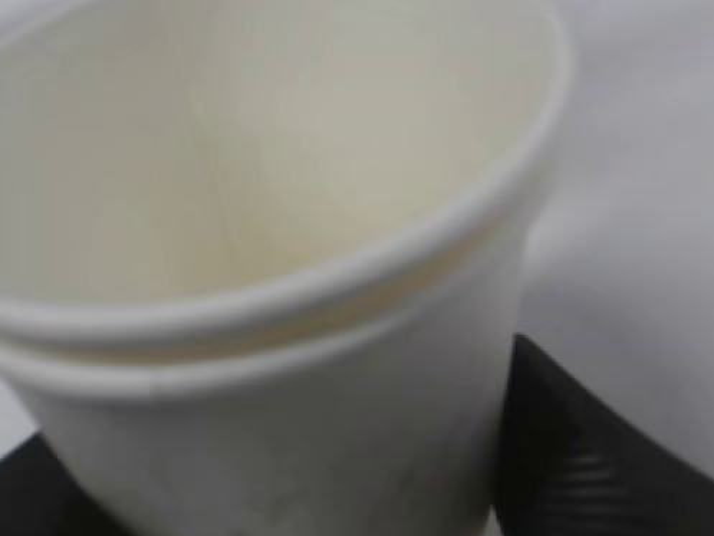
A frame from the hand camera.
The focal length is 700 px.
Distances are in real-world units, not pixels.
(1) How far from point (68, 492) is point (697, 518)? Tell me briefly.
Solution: Between point (697, 518) and point (68, 492), the distance is 6.3 cm.
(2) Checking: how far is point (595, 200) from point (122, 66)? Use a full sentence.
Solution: In the real scene, point (595, 200) and point (122, 66) are separated by 14.6 cm, point to point.
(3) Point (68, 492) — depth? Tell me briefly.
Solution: The depth of point (68, 492) is 7.5 cm.
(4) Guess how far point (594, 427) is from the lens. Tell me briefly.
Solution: Point (594, 427) sits 8.9 cm from the camera.
